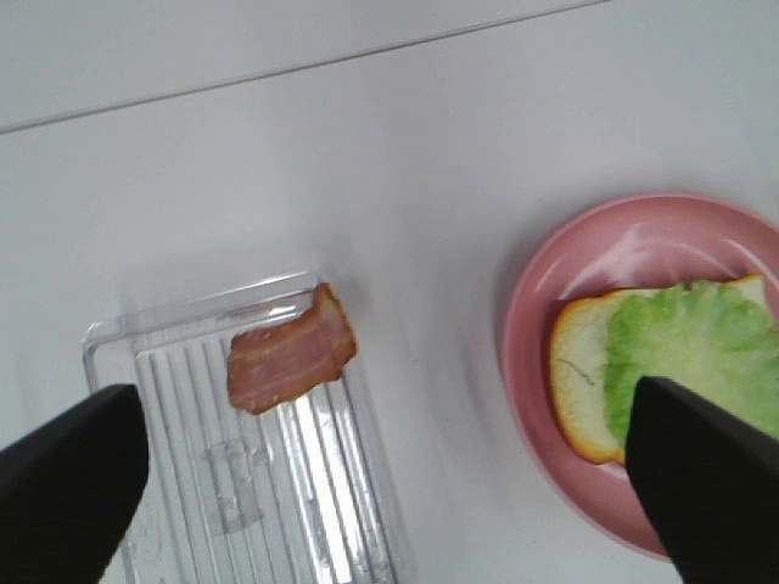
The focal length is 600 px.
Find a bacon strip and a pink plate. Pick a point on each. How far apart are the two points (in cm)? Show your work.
Bacon strip: pixel (285, 359), depth: about 36.3 cm
Pink plate: pixel (653, 240), depth: about 37.6 cm
Offset in the image plane: about 23.8 cm
Depth offset = 37.6 - 36.3 = 1.3 cm
Total distance = sqrt(offset in the image plane^2 + depth offset^2) = sqrt(23.8^2 + 1.3^2) = 23.8 cm
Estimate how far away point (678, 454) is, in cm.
10.4
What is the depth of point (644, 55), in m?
0.40
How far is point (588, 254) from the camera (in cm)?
37.5
